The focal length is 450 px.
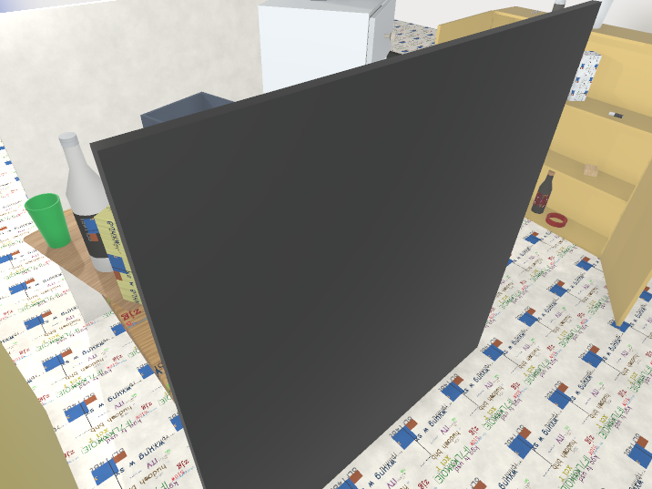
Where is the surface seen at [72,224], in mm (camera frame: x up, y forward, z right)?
(49, 1085, -627)

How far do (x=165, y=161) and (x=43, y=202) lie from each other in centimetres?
72.9

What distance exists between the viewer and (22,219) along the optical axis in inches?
87.14

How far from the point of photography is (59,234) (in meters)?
0.994

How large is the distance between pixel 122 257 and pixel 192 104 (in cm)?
54.5

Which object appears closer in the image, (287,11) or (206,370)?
(206,370)

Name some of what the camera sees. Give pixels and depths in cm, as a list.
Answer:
- cup [49, 219]: 95.8 cm
- bottle [86, 199]: 84.0 cm

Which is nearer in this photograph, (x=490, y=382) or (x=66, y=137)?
(x=66, y=137)

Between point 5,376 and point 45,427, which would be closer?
point 5,376

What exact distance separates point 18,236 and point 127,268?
5.565ft

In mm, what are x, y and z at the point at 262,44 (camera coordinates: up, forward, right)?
(471, 1041, -149)

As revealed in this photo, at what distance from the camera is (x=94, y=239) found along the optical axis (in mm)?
896

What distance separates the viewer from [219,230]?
1.762 ft

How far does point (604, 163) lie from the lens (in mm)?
2067

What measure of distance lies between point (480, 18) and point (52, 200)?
1.881 meters

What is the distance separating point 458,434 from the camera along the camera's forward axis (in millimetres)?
1397

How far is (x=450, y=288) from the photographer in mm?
1171

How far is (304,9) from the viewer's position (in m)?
0.969
